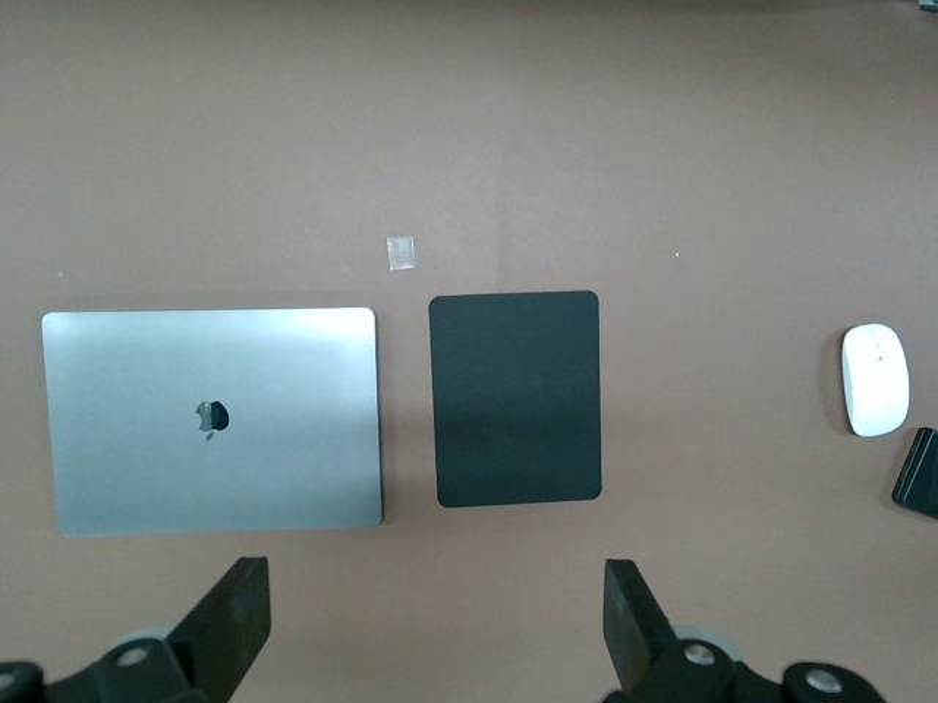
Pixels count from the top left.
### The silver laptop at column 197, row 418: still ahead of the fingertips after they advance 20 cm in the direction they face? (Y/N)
Y

